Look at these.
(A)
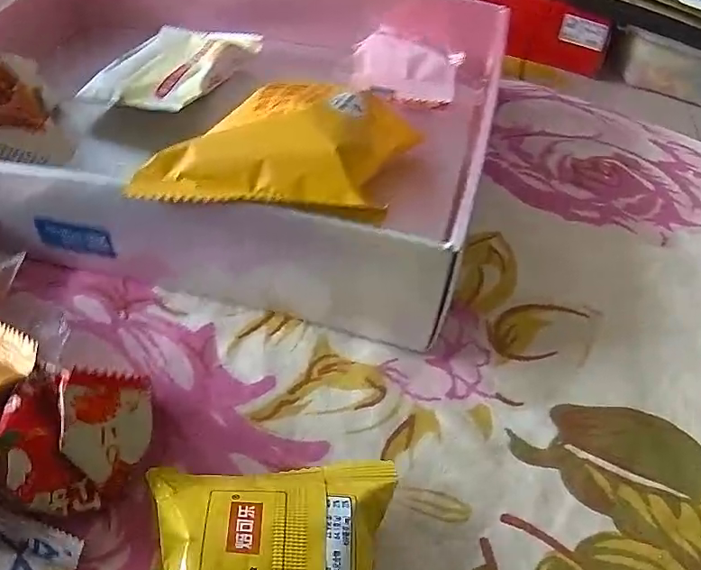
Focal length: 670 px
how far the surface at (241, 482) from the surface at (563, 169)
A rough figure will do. The real-world distance between the surface at (241, 482) and the surface at (563, 169) is approximately 22 cm.
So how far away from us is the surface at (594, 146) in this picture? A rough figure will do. The surface at (594, 146) has a depth from the camera of 31 cm.
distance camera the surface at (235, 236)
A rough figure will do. The surface at (235, 236) has a depth from the camera of 20 cm.
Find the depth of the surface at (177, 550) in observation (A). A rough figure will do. The surface at (177, 550) in observation (A) has a depth from the camera of 12 cm.
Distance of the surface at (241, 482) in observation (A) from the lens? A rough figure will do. Seen from the camera, the surface at (241, 482) in observation (A) lies at a depth of 13 cm.
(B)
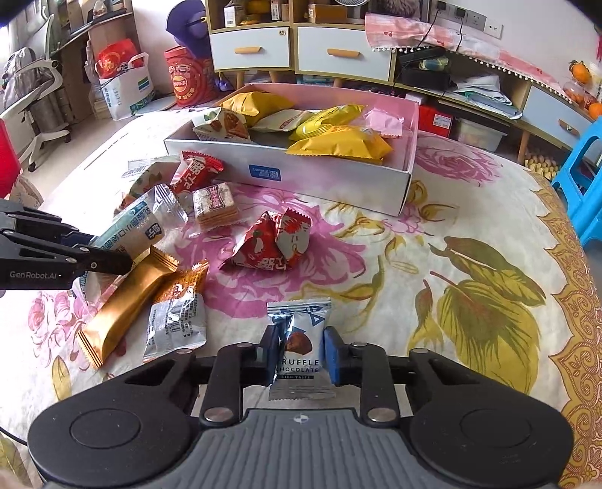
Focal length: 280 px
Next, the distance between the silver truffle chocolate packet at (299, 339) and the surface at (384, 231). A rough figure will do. The silver truffle chocolate packet at (299, 339) and the surface at (384, 231) are 13 cm apart.
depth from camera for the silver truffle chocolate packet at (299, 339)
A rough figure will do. The camera is separated from the silver truffle chocolate packet at (299, 339) by 12 cm.
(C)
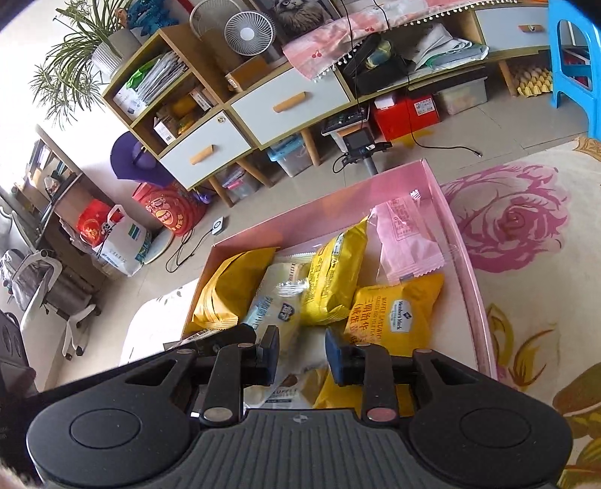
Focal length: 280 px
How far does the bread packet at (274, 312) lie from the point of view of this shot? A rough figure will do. In this image, the depth of the bread packet at (274, 312) is roughly 21 cm.
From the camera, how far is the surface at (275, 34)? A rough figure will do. The surface at (275, 34) has a depth from the camera of 70 cm.
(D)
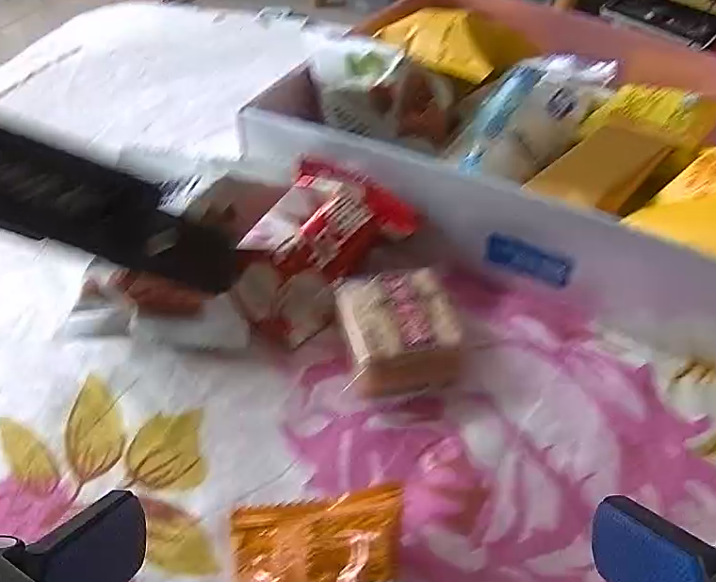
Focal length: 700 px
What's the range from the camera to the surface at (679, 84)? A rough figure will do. The range from the camera to the surface at (679, 84) is 35 cm.
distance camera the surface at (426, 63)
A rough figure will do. The range from the camera to the surface at (426, 63) is 30 cm.
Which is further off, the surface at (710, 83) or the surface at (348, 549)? Checking the surface at (710, 83) against the surface at (348, 549), the farther from the camera turns out to be the surface at (710, 83).
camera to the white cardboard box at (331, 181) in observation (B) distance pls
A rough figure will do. The distance from the camera to the white cardboard box at (331, 181) in observation (B) is 22 cm.
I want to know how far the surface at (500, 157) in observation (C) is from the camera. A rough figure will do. Looking through the camera, the surface at (500, 157) in observation (C) is about 59 cm away.
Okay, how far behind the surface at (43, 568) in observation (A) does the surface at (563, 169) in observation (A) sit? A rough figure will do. The difference in camera distance, the surface at (563, 169) in observation (A) minus the surface at (43, 568) in observation (A), is 15 cm.
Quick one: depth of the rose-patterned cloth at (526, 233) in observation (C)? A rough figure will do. Relative to the camera, the rose-patterned cloth at (526, 233) in observation (C) sits at a depth of 16 cm.
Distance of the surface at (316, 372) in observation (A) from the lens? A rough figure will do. The surface at (316, 372) in observation (A) is at a depth of 20 cm.
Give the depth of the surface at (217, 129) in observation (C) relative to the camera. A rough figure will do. Looking through the camera, the surface at (217, 129) in observation (C) is about 88 cm away.
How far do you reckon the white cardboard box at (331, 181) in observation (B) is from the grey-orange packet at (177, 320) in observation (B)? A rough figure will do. Measured in 3D, the distance from the white cardboard box at (331, 181) in observation (B) to the grey-orange packet at (177, 320) in observation (B) is 16 cm.
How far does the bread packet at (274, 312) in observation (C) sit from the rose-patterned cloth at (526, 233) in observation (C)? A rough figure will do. The distance separating the rose-patterned cloth at (526, 233) in observation (C) and the bread packet at (274, 312) in observation (C) is roughly 21 cm.
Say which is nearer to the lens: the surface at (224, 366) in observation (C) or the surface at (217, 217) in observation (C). The surface at (224, 366) in observation (C) and the surface at (217, 217) in observation (C) differ in depth, and the closer of them is the surface at (224, 366) in observation (C).
